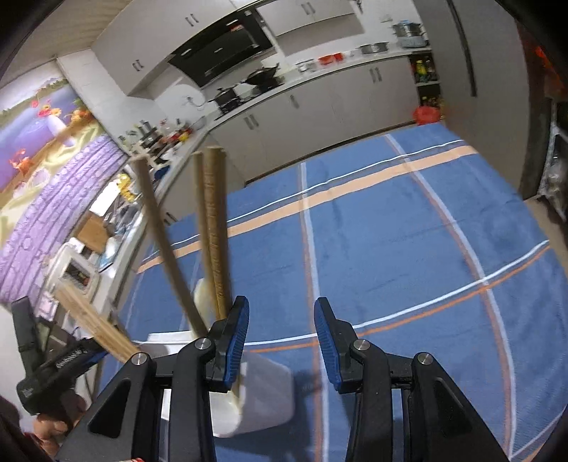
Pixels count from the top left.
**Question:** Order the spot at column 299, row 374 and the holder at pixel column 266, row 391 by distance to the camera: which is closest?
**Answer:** the holder at pixel column 266, row 391

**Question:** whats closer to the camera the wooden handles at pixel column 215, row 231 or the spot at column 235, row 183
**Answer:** the wooden handles at pixel column 215, row 231

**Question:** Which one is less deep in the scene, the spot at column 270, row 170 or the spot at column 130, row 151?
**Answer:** the spot at column 130, row 151

